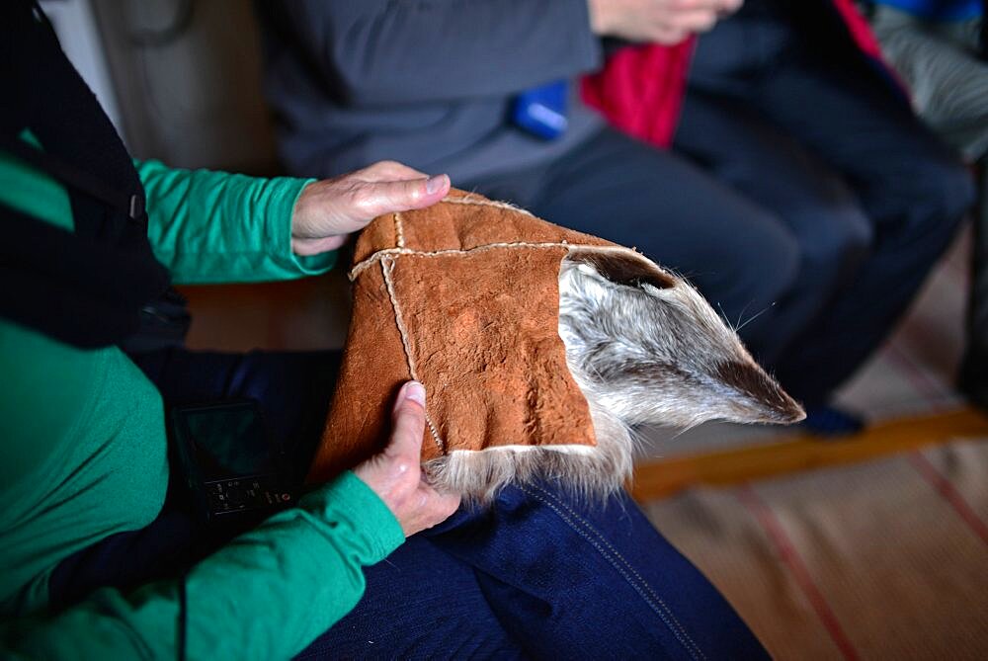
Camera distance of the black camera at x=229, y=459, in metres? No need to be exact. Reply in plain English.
Along the camera's viewing axis, the black camera at x=229, y=459 is 0.83 metres out.

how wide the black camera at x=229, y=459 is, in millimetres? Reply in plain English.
In reality, the black camera at x=229, y=459 is 100 millimetres wide.

